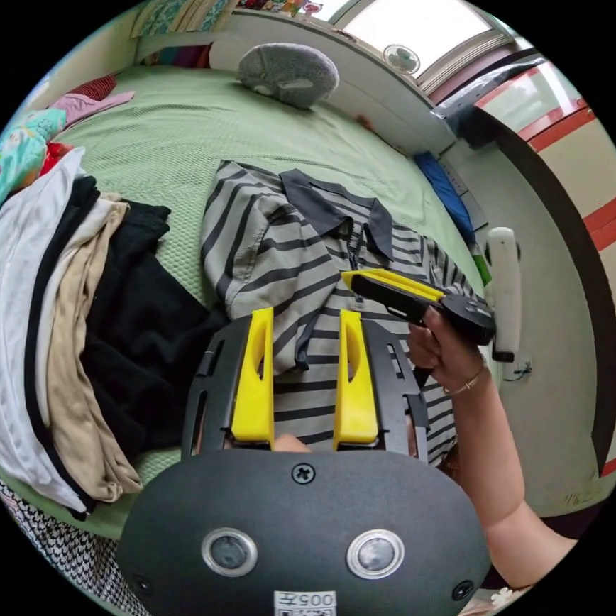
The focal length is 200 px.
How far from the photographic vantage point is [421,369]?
206 millimetres

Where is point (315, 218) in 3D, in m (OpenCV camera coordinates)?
(0.013, -0.158, 0.330)

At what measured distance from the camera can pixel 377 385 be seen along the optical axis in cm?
7.6

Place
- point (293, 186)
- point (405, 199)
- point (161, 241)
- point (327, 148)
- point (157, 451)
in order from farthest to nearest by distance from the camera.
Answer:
point (405, 199)
point (327, 148)
point (293, 186)
point (161, 241)
point (157, 451)

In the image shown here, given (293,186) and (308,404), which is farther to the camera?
(293,186)

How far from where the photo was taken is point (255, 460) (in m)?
0.046

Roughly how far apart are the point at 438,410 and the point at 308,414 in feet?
1.049

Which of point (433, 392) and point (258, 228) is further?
point (433, 392)

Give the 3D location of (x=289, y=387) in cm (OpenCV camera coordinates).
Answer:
(-2.4, 10.0, 23.7)

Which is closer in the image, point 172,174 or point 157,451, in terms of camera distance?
point 157,451

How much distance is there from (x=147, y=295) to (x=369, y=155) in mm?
942

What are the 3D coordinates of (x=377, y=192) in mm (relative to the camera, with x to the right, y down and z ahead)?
(222, -375, 563)

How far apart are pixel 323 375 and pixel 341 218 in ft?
0.882

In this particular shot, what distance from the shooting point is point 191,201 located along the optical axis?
0.791 feet

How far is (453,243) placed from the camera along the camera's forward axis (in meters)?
0.779

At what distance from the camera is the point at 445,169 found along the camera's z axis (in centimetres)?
114.1

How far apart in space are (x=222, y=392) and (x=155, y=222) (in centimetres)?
23.0

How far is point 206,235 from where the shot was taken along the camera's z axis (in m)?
0.211

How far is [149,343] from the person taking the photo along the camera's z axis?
0.493 feet

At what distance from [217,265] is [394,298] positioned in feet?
0.622

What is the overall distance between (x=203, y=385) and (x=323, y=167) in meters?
0.561

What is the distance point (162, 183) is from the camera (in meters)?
0.228

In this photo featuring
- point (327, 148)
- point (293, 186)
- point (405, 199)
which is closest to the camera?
point (293, 186)
